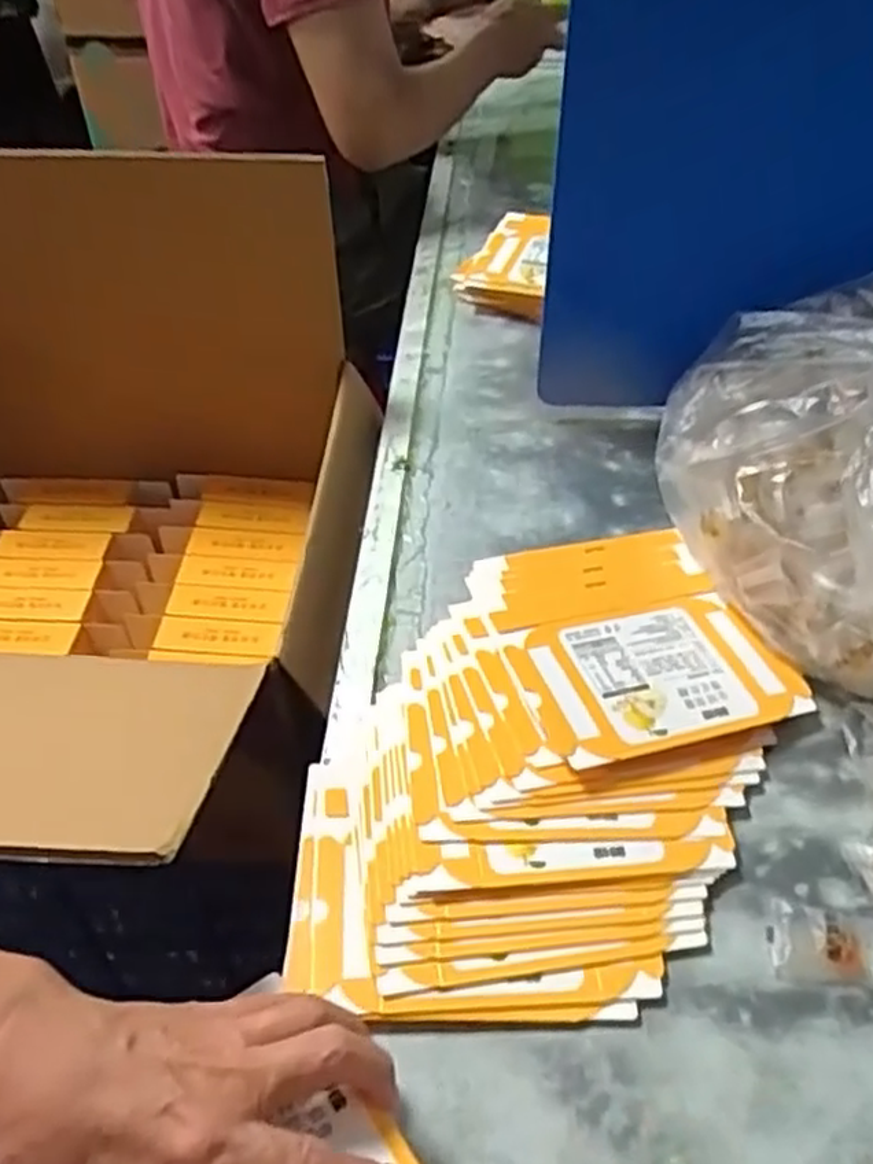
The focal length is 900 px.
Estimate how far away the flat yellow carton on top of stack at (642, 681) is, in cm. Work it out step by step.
Edge pixels: (540, 729), (791, 667)
True size: about 15.2 cm
Size in the image = sqrt((791 - 540)^2 + (729 - 667)^2) = 259 px
Depth = focal length * true size / size in the image = 900 * 15.2 / 259 = 52.8 cm
